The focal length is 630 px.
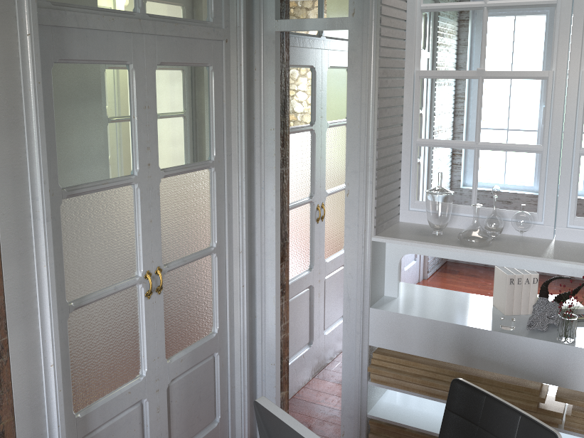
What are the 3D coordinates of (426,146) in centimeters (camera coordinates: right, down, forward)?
(66, -35, 305)

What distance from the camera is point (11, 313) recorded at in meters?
2.00

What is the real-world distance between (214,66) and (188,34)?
233 millimetres

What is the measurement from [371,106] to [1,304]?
1.66 m

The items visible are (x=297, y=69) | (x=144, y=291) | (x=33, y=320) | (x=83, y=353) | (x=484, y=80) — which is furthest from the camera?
(x=297, y=69)

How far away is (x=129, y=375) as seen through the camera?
2604 millimetres

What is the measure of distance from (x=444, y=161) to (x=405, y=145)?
0.21 metres

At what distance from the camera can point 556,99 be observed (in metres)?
2.70

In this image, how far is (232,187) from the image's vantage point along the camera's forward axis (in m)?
3.04

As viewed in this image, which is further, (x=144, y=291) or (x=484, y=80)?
(x=484, y=80)

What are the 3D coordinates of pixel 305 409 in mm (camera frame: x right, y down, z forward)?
(80, 1115, 3753)

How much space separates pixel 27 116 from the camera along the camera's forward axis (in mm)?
1946

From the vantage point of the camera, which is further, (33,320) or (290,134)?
(290,134)

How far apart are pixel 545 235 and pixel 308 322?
1.67m

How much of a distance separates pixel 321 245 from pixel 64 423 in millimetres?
2123

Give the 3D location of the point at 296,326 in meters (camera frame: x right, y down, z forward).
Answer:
(0.03, 0.65, 3.86)

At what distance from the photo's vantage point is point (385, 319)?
295cm

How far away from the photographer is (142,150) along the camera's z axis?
8.15 feet

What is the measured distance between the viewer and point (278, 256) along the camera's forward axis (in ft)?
10.5

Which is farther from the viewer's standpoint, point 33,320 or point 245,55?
point 245,55

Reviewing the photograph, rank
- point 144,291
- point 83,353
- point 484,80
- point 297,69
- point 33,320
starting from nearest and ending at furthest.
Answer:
point 33,320 < point 83,353 < point 144,291 < point 484,80 < point 297,69

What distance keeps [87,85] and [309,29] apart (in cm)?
108

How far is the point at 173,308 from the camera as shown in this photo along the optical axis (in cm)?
280
